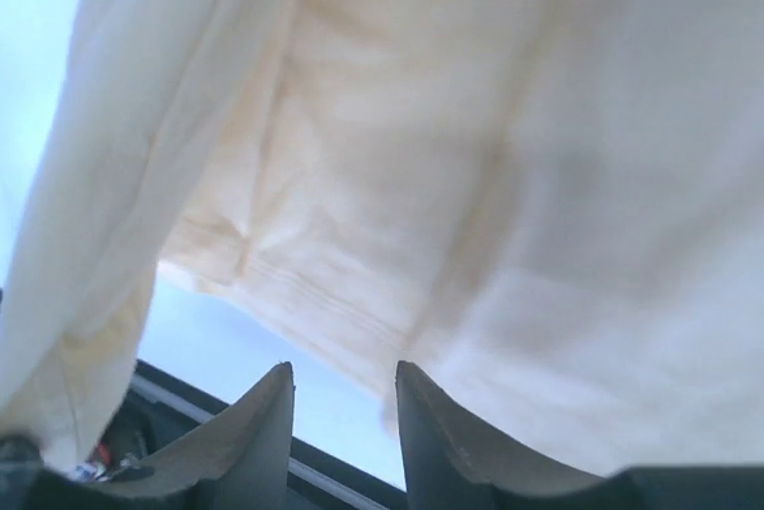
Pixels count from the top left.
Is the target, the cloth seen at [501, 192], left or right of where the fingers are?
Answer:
Right.
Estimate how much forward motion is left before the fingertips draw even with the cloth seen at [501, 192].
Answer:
4.3 centimeters.
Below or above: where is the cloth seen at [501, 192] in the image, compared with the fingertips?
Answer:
Above.
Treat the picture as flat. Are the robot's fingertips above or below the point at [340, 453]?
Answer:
Above.
